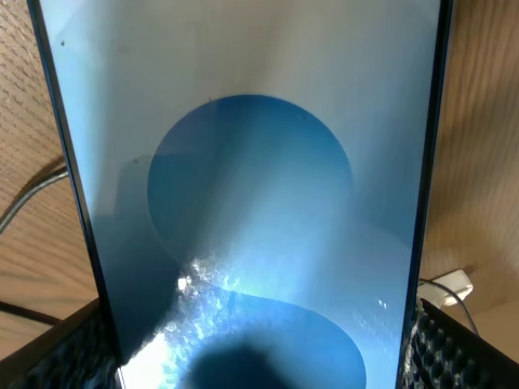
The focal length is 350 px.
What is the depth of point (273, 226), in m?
0.071
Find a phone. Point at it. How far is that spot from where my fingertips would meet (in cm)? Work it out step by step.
Where the fingertips would meet: at (260, 319), depth ≈ 9.5 cm
Phone: at (248, 108), depth ≈ 6.3 cm
Ahead = object depth − fingertip depth = 6.3 − 9.5 = -3.2 cm
Right of the fingertips ≈ -0.2 cm
Down from the fingertips ≈ -4.9 cm
Total distance = √(ahead² + right² + down²) = √((-3.2)² + (-0.2)² + (-4.9)²) = 5.9 cm
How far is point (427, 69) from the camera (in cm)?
6.2
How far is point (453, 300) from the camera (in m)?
0.494
